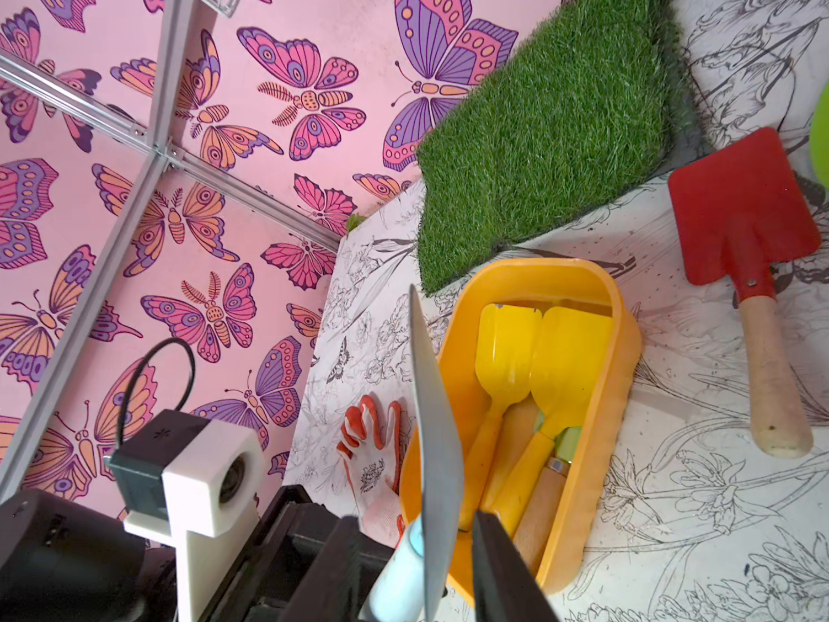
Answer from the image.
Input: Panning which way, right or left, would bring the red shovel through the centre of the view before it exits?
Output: right
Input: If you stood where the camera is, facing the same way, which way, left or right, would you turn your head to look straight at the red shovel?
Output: right
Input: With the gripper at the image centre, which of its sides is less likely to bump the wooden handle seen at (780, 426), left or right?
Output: left
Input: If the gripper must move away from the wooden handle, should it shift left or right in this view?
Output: left
